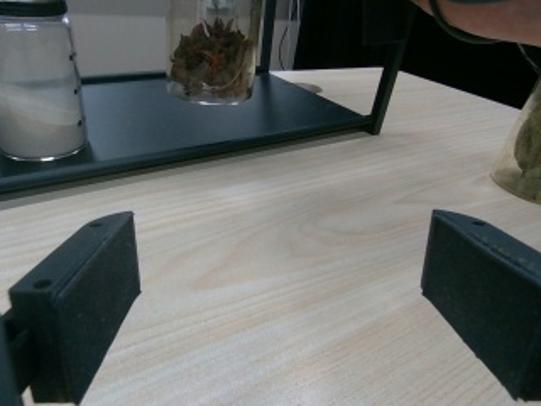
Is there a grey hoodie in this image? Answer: No.
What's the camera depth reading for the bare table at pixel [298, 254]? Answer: 20.0 centimetres.
